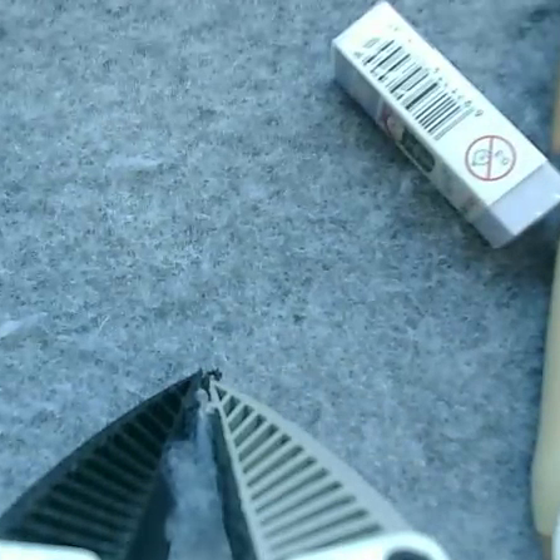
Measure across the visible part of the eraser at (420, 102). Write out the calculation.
Actual size ≈ 5.8 cm
Edge pixels: (347, 29), (537, 220)
Apparent size = √((537 - 347)² + (220 - 29)²) = 269 px
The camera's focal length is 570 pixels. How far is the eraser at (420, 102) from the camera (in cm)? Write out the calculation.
Distance = focal length × actual size / apparent size = 570 × 5.8 / 269 = 12.3 cm
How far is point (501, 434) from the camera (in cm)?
12.5
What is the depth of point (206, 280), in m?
0.14
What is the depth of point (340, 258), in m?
0.14
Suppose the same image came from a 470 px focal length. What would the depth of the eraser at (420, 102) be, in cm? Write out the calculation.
Distance = focal length × actual size / apparent size = 470 × 5.8 / 269 = 10.1 cm
